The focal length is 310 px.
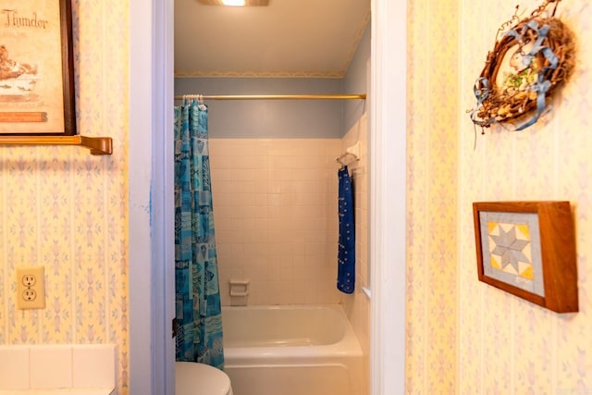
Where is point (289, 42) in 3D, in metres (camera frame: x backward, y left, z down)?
(-2.18, 0.04, -1.07)

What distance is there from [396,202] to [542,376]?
1.59ft

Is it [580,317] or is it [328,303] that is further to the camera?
[328,303]

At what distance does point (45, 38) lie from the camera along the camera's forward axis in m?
0.85

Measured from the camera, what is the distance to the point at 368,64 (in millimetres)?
1908

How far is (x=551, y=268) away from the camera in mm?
511

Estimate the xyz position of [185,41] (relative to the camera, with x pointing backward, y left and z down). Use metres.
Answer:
(-2.17, 0.76, -1.08)

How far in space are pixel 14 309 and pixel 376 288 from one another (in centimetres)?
103

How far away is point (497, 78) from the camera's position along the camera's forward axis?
26.5 inches

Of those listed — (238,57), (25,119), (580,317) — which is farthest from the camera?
(238,57)

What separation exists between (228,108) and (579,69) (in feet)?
8.42

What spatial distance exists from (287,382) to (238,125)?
6.61 ft

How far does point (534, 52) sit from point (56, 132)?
1100 millimetres

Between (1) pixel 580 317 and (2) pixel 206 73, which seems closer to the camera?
(1) pixel 580 317

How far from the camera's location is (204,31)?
2.03 metres

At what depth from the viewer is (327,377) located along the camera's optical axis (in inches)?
75.2

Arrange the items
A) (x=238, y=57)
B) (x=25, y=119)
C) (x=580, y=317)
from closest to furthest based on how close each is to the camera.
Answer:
(x=580, y=317), (x=25, y=119), (x=238, y=57)

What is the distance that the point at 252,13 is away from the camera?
181 centimetres

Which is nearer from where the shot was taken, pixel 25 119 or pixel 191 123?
pixel 25 119

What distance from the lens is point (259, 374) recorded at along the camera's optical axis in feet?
6.34

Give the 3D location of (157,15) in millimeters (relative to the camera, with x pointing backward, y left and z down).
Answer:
(-912, 401, -528)

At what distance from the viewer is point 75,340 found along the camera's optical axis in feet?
2.88

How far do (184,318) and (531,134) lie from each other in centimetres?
186
